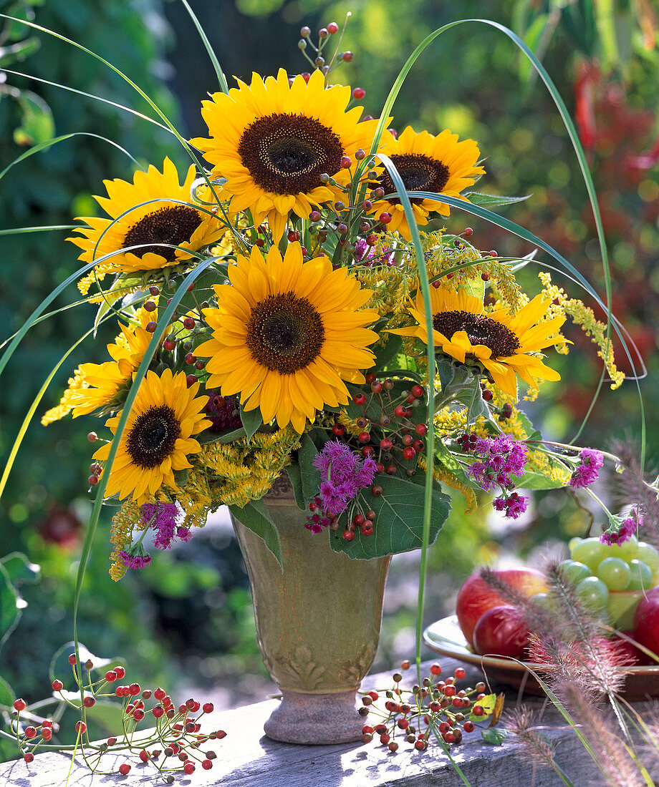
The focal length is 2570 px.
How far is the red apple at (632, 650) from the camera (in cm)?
239.2
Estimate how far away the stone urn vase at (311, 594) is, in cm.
228.7
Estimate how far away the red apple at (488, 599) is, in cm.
245.1
